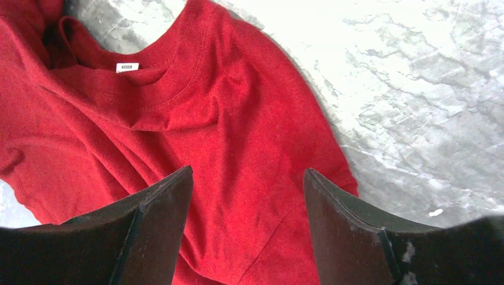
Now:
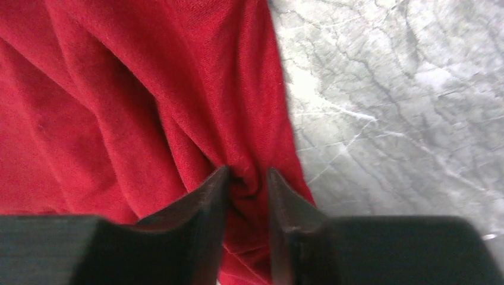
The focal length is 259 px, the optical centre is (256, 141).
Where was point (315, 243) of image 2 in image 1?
on the gripper
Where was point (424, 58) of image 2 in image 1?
[340, 93]
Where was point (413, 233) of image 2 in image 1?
on the gripper
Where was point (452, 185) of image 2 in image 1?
[394, 175]
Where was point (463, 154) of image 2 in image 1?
[391, 151]
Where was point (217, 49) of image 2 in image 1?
[214, 114]
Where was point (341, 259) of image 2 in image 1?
on the gripper
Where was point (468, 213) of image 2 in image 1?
[415, 195]
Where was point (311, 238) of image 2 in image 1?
on the gripper
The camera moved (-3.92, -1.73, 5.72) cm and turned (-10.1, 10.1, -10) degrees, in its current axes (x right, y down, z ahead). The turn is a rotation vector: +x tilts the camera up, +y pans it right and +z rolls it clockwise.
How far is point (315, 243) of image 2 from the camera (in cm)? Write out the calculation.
Same point in image 1: it moves with the camera, so can't triangulate
Depth ~ 3.9 cm
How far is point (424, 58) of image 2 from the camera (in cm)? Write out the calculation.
Same point in image 1: (340, 93)
Lens distortion: small
Without the rotation = (340, 93) rotated by (10.1, -10.1, 10) degrees = (305, 59)
Disparity in x = 305 - 424 = -119 px
Pixels from centre = 305 - 256 = 49 px
Depth = (focal length * move right - pixels from centre * move ahead) / disparity = (259 * (-3.92) - 49 * 5.72) / (-119) = (-1015.28 - 280.28) / (-119) = -1295.56 / (-119) = 10.9 cm
